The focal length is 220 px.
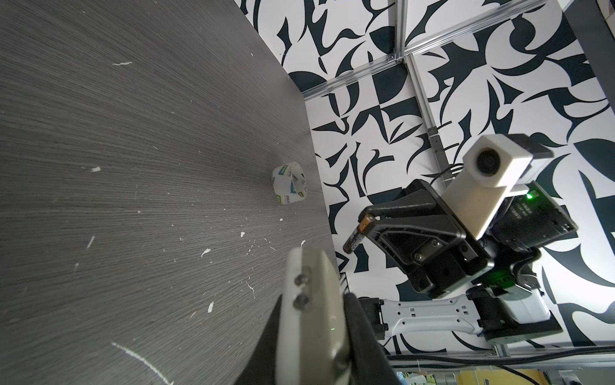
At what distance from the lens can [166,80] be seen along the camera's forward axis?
0.274 meters

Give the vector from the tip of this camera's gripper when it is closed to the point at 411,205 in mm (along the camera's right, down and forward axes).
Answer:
(88, -33, 102)

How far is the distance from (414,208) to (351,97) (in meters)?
0.815

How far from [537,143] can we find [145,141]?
357 millimetres

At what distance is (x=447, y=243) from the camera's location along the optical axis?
0.627 ft

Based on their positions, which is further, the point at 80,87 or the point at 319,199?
the point at 319,199

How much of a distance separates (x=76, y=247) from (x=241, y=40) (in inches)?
19.51

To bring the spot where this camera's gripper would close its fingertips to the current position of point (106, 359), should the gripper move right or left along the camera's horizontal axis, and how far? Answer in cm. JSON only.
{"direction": "left", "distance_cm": 15.8}

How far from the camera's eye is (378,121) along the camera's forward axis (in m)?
0.872

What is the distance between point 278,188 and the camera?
46.8 centimetres

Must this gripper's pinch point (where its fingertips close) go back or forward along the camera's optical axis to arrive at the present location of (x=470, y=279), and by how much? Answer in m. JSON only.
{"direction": "forward", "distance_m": 0.097}

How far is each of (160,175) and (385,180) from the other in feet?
2.453

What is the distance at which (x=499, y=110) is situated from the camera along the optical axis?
0.746 metres

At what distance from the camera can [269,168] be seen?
0.478m

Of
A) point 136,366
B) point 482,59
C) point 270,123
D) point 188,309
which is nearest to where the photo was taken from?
point 136,366

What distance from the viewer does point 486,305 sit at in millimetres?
438

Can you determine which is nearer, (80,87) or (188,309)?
(80,87)

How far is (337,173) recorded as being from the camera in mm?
901

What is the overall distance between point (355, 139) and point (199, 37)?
65.0 cm

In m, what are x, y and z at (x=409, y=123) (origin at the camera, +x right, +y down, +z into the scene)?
(0.365, -0.220, 0.832)

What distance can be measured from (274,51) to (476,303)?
0.850 m

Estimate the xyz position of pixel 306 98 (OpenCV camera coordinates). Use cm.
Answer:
(-4.1, -36.0, 97.0)

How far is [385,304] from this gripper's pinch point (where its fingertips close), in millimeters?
470

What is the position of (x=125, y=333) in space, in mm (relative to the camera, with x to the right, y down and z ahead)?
(-157, 115, 177)

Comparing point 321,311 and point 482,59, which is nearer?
point 321,311

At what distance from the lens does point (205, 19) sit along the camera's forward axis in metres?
0.385

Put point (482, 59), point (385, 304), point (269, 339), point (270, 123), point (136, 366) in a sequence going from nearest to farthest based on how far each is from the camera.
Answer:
point (269, 339), point (136, 366), point (385, 304), point (270, 123), point (482, 59)
